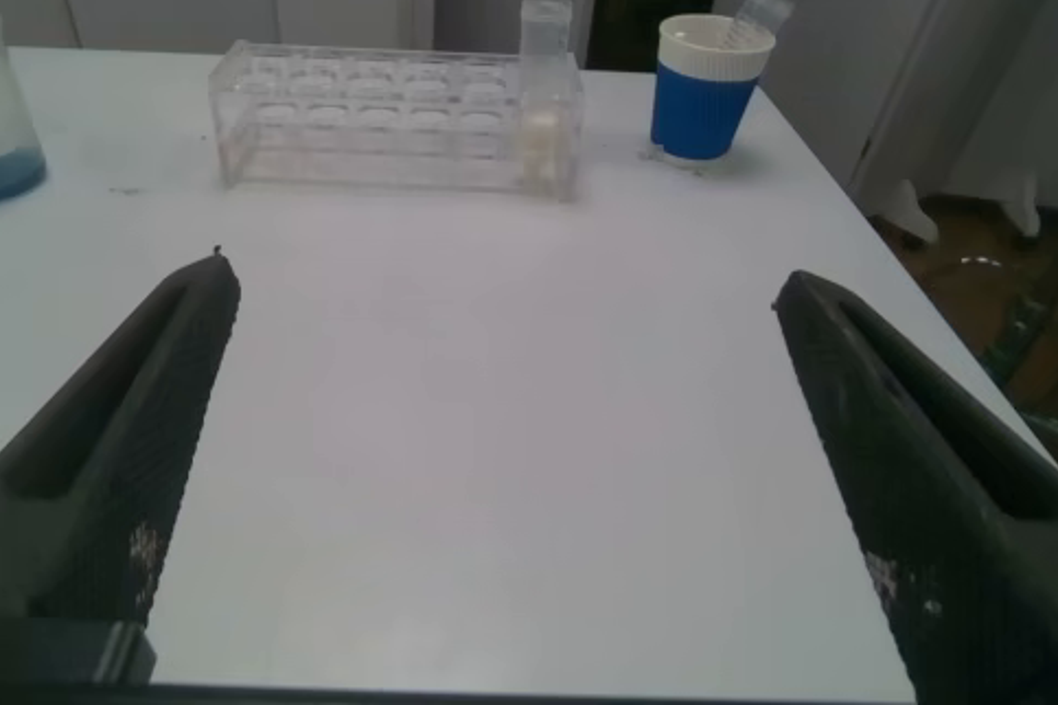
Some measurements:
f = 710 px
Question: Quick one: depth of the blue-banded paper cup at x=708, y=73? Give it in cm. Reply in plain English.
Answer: Seen from the camera, the blue-banded paper cup at x=708, y=73 lies at a depth of 47.1cm.

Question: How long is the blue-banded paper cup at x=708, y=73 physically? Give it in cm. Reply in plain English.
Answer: The longest side of the blue-banded paper cup at x=708, y=73 is approximately 10.2cm.

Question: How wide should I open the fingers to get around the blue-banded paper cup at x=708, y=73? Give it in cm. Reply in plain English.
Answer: In reality, the blue-banded paper cup at x=708, y=73 is 6.4cm wide.

